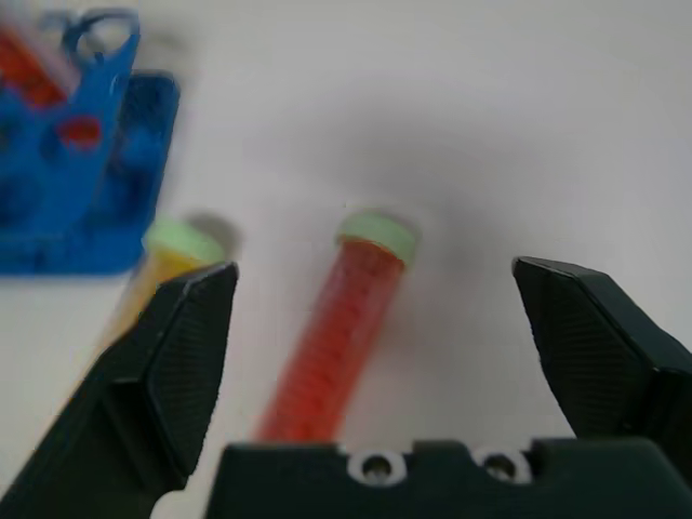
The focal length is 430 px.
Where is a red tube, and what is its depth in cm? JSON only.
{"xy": [330, 336], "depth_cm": 16.6}
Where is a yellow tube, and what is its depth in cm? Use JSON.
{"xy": [174, 252], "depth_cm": 18.3}
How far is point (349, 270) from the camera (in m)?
0.173
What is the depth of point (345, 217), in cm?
20.2
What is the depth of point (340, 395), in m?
0.162
